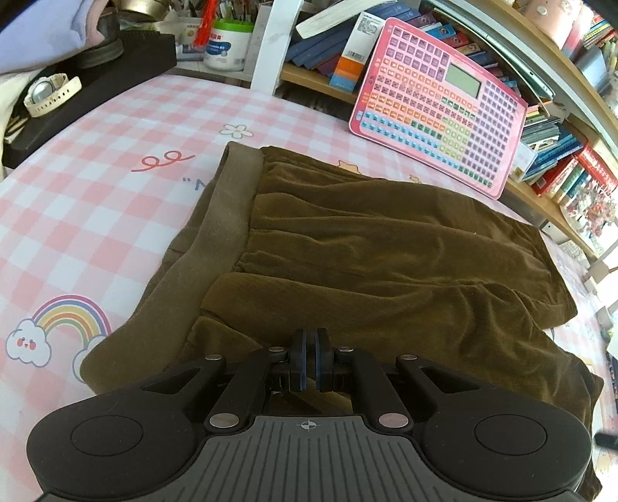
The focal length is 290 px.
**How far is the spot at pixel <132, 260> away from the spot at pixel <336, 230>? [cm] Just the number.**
14.8

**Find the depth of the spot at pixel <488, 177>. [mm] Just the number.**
429

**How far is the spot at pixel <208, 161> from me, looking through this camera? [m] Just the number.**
0.258

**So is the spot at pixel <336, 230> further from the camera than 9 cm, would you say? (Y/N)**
Y

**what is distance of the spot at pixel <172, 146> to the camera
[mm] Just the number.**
257

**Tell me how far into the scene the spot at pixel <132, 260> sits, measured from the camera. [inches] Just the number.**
6.8

